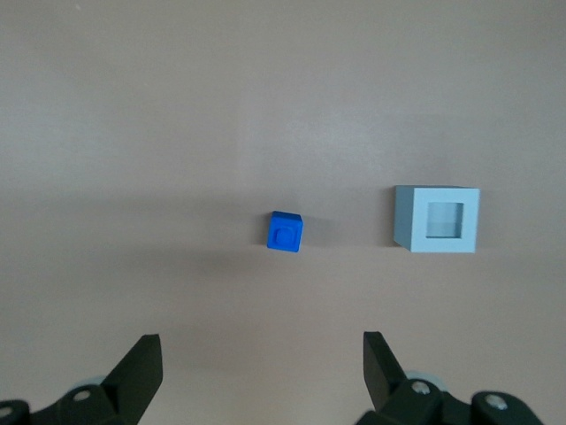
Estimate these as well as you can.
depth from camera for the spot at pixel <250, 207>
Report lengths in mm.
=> Its depth is about 548 mm.
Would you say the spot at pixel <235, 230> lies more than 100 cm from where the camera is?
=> nope
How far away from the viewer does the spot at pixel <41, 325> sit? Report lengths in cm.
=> I'd estimate 57.0 cm.
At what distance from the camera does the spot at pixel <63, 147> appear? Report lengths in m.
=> Close to 0.534 m.
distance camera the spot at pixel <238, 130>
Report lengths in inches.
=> Looks like 21.0 in.
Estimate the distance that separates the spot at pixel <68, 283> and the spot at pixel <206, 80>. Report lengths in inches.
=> 15.9 in
